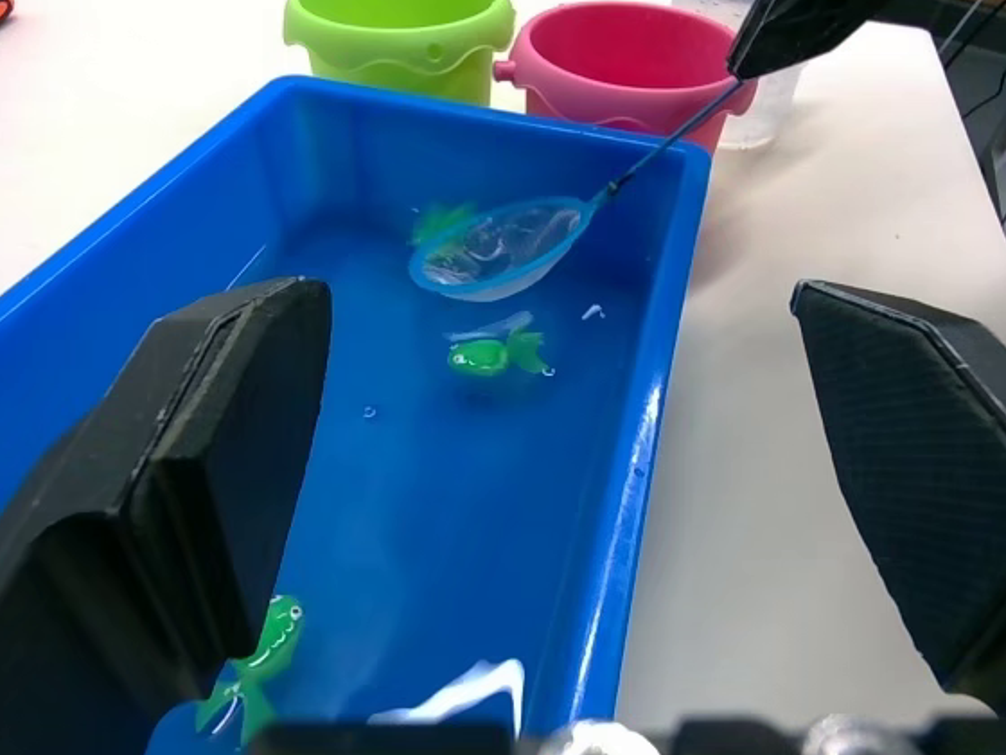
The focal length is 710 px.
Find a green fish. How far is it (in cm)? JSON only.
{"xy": [482, 356], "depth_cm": 25.5}
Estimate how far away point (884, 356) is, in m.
0.08
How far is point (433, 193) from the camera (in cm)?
30.6
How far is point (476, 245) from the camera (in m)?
0.28
